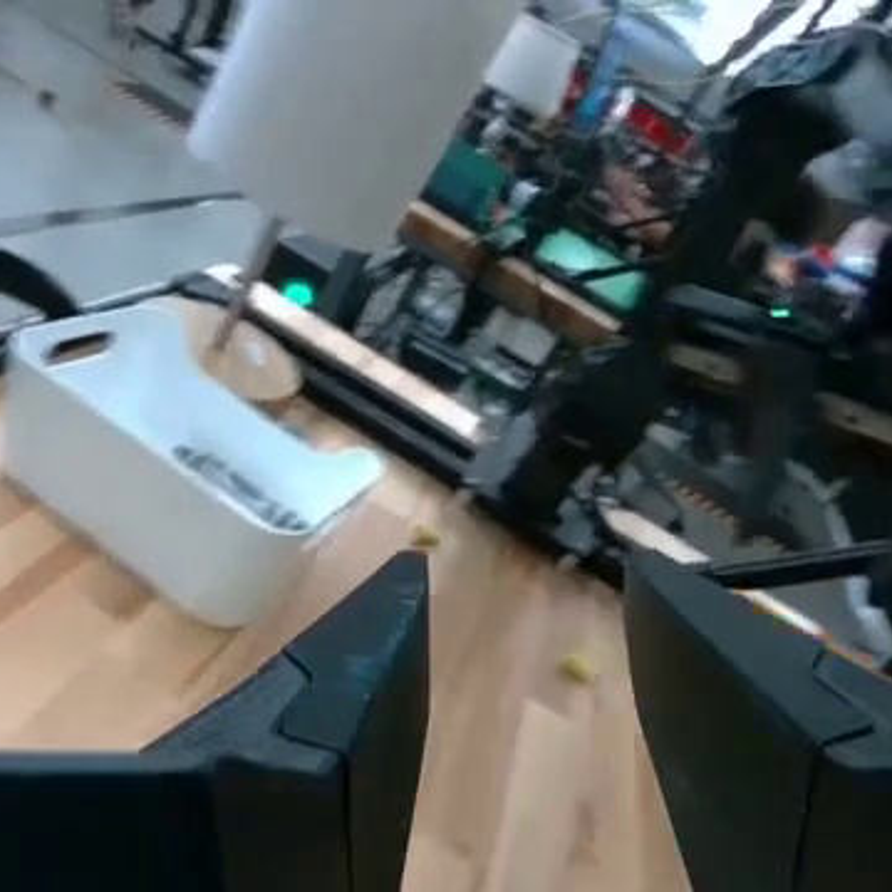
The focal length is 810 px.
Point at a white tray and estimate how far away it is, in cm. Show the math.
Location: (167, 469)
Edge pixels: (11, 342), (308, 553)
Size in the image = √((308 - 11)² + (553 - 342)²) = 364 px
Real size ≈ 19.3 cm
Depth = focal length · real size / size in the image = 810 · 19.3 / 364 = 42.9 cm
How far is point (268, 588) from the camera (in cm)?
44.7
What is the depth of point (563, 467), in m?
0.70
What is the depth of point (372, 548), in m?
0.58
